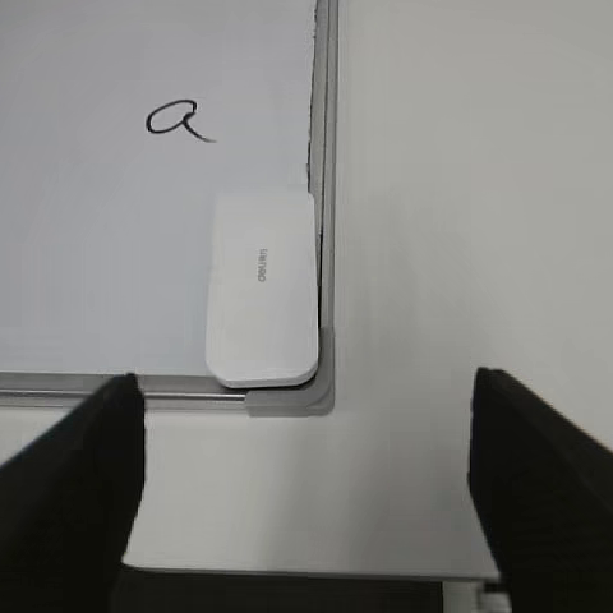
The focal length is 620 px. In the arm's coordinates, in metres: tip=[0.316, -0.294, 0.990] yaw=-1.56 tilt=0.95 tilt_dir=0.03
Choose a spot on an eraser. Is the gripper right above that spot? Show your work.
Eraser: at (264, 294)
Spot straight below the gripper: (309, 556)
Gap right in the image: about -0.023 m
Gap up in the image: about 0.129 m
Image right, in the arm's axes = (cos(yaw), sin(yaw)) = (cos(-1.56), sin(-1.56)) = (0.011, -1.000)
Image up, in the arm's axes = (-sin(yaw), cos(yaw)) = (1.000, 0.011)
Move = gap right * image right + gap up * image up = -0.023 * (0.011, -1.000) + 0.129 * (1.000, 0.011) = (0.129, 0.024) m
Goal = tip + move = (0.316, -0.294) + (0.129, 0.024) = (0.445, -0.270) m
Distance to move = sqrt(0.129^2 + 0.024^2) = 0.131 m
Lined up (within 0.02 m)? 0.131 >= 0.02, so no
